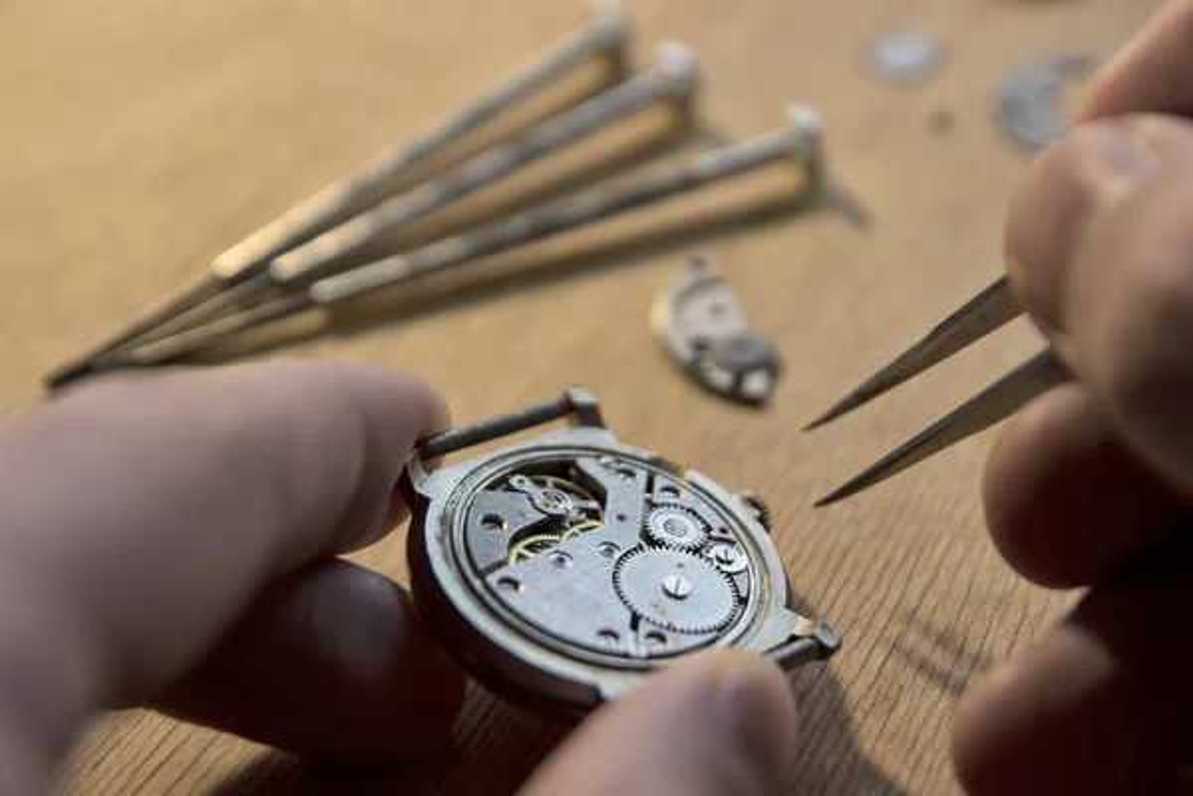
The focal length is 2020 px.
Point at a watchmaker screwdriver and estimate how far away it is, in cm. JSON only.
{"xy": [506, 237], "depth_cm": 20.8}
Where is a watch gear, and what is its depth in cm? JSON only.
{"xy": [675, 590], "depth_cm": 14.4}
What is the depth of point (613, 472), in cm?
15.6
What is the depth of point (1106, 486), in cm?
14.8
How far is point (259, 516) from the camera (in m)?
0.131
